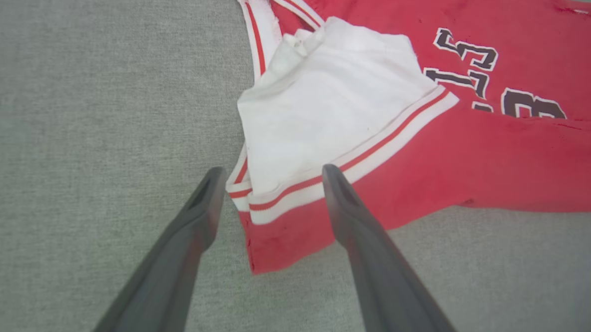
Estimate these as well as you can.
<question>How far away from the viewer does the spot at (461,193) sit?</question>
<answer>The distance between the camera and the spot at (461,193) comes out to 180 millimeters.</answer>
<question>is the camera less than 340 millimeters away from the garment @ (467,157)</question>
<answer>Yes.</answer>
<question>How much farther from the camera is the spot at (469,269) than the spot at (164,47)?</question>
<answer>From the viewpoint, the spot at (469,269) is farther than the spot at (164,47) by approximately 27 millimeters.</answer>
<question>Checking: how far is the spot at (489,278) from my camera right now?</question>
<answer>The spot at (489,278) has a depth from the camera of 187 millimeters.</answer>
<question>how far between the spot at (164,47) and the garment @ (467,157)</question>
<answer>The spot at (164,47) and the garment @ (467,157) sit about 230 millimeters from each other.</answer>
<question>How far away from the viewer does the spot at (339,228) sit?</question>
<answer>The depth of the spot at (339,228) is 84 millimeters.</answer>
<question>What's the distance to the spot at (548,291) from the camera position?</question>
<answer>The z-distance from the camera to the spot at (548,291) is 204 millimeters.</answer>
